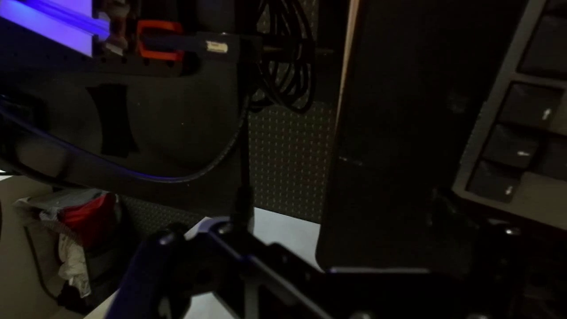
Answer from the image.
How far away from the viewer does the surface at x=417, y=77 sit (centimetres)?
17.9cm
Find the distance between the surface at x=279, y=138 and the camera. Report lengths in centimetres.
111.1cm
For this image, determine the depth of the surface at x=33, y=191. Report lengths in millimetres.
1415mm
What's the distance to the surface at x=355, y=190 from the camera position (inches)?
8.6in
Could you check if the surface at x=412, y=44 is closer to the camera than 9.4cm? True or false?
false
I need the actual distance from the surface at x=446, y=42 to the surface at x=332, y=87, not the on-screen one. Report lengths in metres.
0.810m
